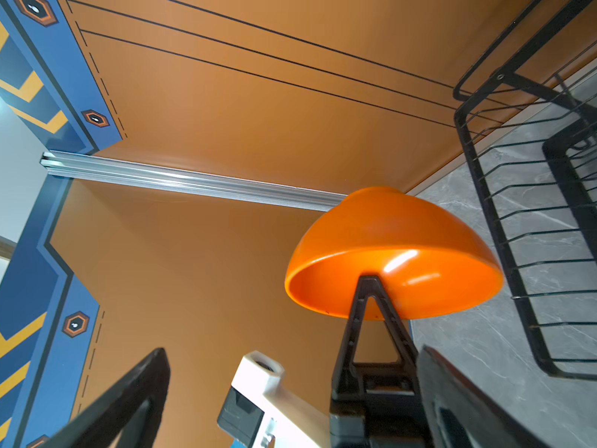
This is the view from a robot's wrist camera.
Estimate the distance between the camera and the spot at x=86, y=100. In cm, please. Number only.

45.3

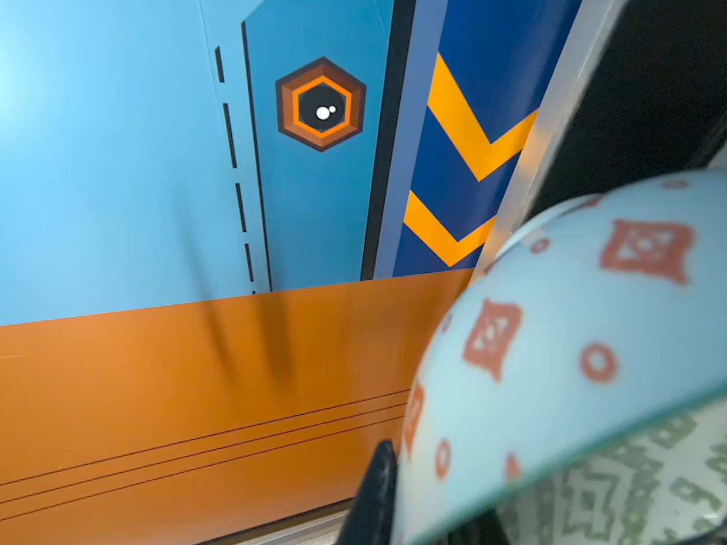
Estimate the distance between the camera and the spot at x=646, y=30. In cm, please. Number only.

6.8

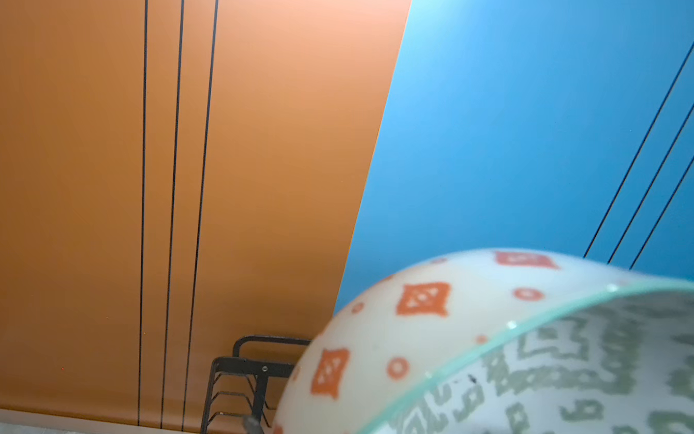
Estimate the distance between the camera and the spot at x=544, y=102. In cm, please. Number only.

47.3

